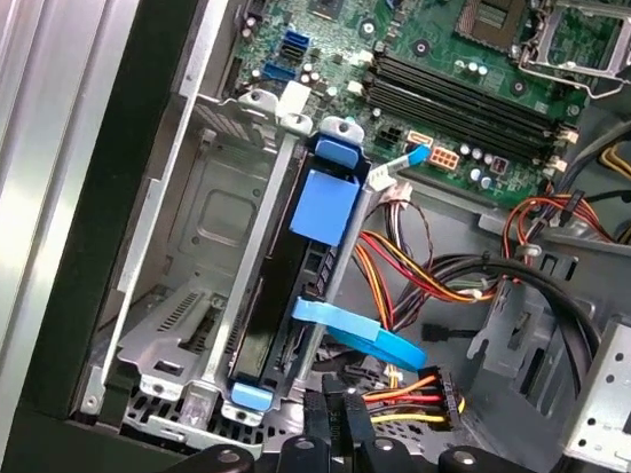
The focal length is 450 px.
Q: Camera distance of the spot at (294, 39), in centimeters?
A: ~30.2 centimeters
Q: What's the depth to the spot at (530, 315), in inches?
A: ~11.6 inches
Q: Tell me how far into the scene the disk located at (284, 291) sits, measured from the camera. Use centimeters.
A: ~18.7 centimeters
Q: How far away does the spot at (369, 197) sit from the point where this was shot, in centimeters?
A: ~19.2 centimeters
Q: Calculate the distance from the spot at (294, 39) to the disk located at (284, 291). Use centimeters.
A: ~19.2 centimeters
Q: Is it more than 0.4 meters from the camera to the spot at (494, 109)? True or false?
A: false
